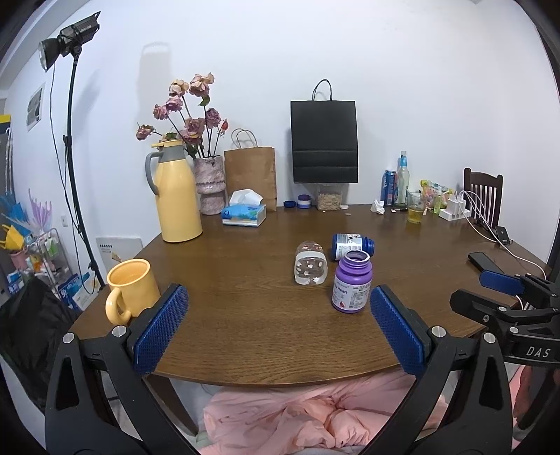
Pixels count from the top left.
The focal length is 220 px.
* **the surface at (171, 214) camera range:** 23.1 inches
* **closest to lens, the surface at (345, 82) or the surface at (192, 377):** The surface at (192, 377)
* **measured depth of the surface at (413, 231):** 25.3 inches
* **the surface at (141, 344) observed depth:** 2.3 inches
